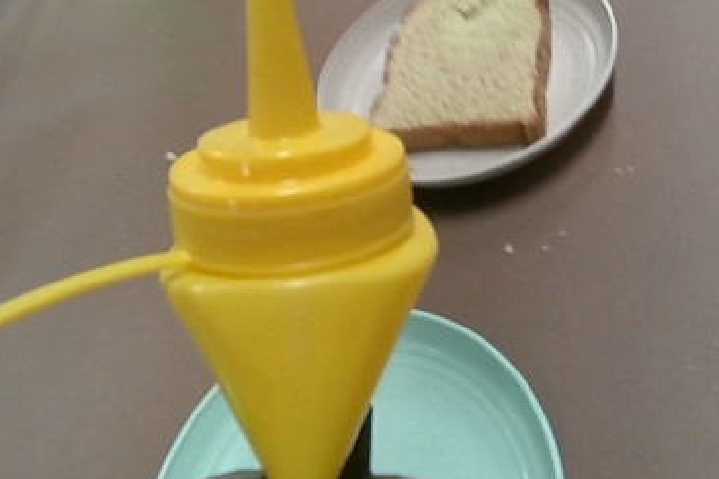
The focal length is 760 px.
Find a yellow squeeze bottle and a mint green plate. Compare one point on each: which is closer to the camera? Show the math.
Yellow squeeze bottle: at (305, 251), depth ≈ 10.8 cm
Mint green plate: at (462, 427), depth ≈ 35.2 cm
Compare the depths: 10.8 < 35.2
Closer: yellow squeeze bottle
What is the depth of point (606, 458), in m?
0.327
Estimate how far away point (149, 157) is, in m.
0.585
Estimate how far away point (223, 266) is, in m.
0.111
